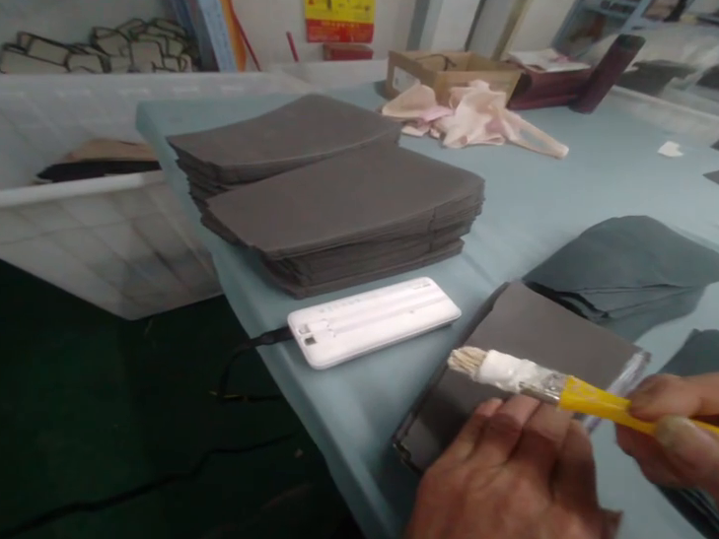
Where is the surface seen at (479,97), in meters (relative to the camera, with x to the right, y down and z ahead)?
(0.242, -0.450, 0.628)

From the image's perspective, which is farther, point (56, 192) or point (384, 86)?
point (384, 86)

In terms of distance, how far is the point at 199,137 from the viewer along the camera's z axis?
306 millimetres

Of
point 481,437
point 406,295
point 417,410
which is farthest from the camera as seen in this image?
point 406,295

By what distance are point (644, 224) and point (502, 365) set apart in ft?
1.24

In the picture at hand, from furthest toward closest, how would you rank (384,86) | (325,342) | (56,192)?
(384,86) > (56,192) > (325,342)

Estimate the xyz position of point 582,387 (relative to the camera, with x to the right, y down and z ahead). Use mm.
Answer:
(106, 75, 133)

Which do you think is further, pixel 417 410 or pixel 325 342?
pixel 325 342

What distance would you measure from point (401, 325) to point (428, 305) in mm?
36

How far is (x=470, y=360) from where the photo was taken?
166mm

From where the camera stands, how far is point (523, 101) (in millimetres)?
826

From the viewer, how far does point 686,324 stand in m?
0.32

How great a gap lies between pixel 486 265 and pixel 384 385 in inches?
8.53

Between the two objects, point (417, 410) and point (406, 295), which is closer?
point (417, 410)

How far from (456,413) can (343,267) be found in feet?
0.60

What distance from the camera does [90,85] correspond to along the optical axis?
1038 mm

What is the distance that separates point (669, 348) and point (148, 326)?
51.82 inches

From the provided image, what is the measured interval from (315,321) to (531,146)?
647 mm

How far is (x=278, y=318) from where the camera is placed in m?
0.30

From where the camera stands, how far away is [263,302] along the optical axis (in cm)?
31.2

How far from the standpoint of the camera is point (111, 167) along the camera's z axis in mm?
1033

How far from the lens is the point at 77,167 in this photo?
3.419ft

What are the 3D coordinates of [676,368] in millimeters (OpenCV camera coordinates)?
(319, 133, 275)
